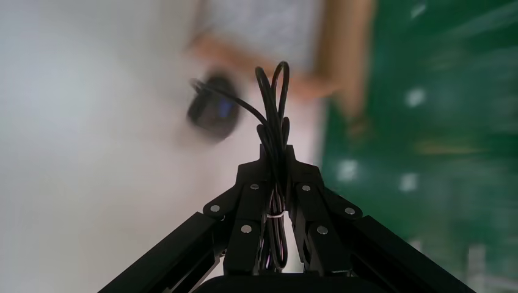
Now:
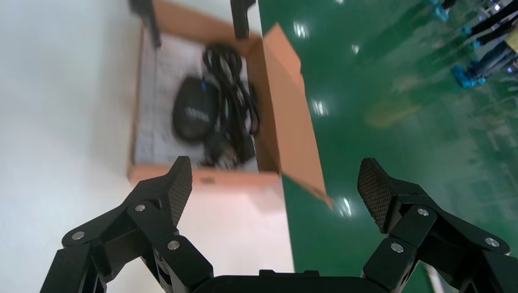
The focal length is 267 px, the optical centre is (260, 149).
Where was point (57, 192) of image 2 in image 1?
[128, 40]
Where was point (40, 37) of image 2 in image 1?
out of view
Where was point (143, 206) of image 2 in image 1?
on the gripper
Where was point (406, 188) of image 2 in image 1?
on the gripper
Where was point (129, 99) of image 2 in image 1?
out of view
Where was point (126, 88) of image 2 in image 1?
out of view
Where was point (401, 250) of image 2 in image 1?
on the gripper
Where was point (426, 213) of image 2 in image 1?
on the gripper
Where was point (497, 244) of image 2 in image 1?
on the gripper
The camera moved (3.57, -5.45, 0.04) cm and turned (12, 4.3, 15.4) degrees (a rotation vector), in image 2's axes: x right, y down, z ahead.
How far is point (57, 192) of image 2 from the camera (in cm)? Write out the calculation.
Match in image 1: (128, 40)
Lens distortion: small
With the camera's turn undone = (128, 40) rotated by (-12, -4.3, -15.4) degrees = (92, 138)
Disparity in y = 138 - 192 = -54 px
Pixels from centre = 138 - 149 = -11 px
Depth = (focal length * move down - pixels from centre * move ahead) / disparity = (267 * (-5.45) - (-11) * 0.04) / (-54) = (-1455.15 - (-0.44)) / (-54) = -1454.71 / (-54) = 26.9 cm
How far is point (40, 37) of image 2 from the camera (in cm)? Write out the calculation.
Match in image 1: out of view, so can't triangulate
Depth by eye ~ 30.4 cm
